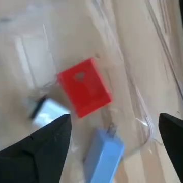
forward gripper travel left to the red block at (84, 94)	8 cm.
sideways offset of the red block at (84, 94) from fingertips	Left by 3 cm.
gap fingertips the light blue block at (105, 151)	8 cm.
